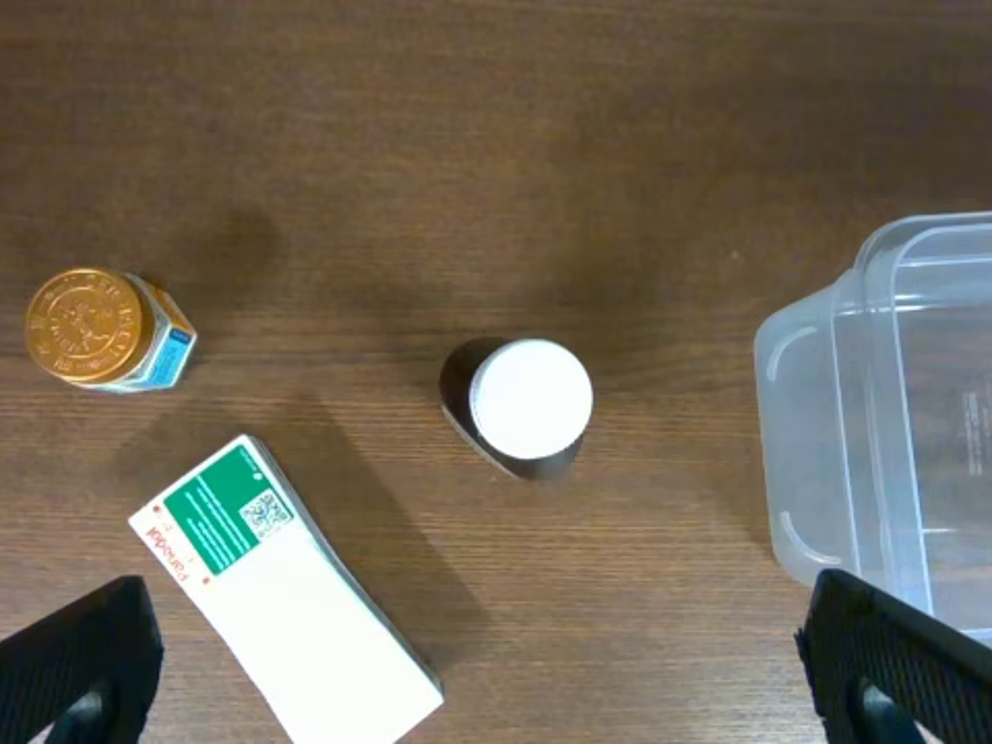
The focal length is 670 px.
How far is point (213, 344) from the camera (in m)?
0.274
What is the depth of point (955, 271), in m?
0.251
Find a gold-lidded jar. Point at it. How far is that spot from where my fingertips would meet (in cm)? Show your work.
Where the fingertips would meet: pixel (481, 611), depth ~ 9.5 cm
Gold-lidded jar: pixel (87, 313), depth ~ 22.1 cm
Ahead = object depth - fingertip depth = 22.1 - 9.5 = 12.6 cm
Right of the fingertips ~ -13.2 cm
Down from the fingertips ~ -5.4 cm
Distance = sqrt(ahead**2 + right**2 + down**2) = sqrt(12.6**2 + (-13.2)**2 + (-5.4)**2) = 19.0 cm
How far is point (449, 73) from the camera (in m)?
0.293
